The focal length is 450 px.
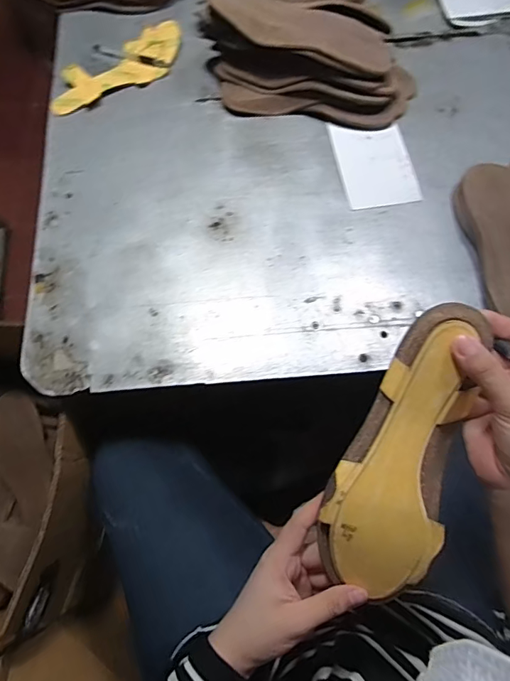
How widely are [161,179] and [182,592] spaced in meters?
0.544

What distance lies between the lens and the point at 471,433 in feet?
1.123

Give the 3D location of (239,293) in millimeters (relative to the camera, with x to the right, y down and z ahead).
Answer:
(-21, -61, 590)

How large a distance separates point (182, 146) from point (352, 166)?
253mm

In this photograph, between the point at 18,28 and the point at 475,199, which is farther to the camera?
the point at 18,28

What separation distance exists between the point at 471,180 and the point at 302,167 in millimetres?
227

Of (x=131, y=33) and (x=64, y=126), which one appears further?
(x=131, y=33)

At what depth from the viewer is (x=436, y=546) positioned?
0.336 metres

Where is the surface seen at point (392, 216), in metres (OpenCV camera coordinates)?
(0.189, -0.170, 0.627)

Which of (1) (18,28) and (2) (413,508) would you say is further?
(1) (18,28)

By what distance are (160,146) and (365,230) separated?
0.331 meters

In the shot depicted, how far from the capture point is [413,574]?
341 millimetres

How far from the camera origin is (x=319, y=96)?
66.4cm

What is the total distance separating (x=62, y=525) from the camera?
572 millimetres

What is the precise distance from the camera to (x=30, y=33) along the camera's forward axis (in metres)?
1.315

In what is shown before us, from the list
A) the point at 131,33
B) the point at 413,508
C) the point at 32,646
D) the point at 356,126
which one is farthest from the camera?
the point at 131,33

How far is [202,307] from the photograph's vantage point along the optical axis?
0.582 metres

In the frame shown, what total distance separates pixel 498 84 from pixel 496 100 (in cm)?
2.9

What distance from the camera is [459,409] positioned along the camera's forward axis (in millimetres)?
336

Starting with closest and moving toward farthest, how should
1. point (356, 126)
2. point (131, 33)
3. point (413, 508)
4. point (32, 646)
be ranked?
1. point (413, 508)
2. point (32, 646)
3. point (356, 126)
4. point (131, 33)

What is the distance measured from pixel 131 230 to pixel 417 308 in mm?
396

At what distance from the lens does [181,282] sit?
59.4cm

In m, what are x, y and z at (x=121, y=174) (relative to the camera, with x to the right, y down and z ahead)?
(-0.195, -0.242, 0.663)
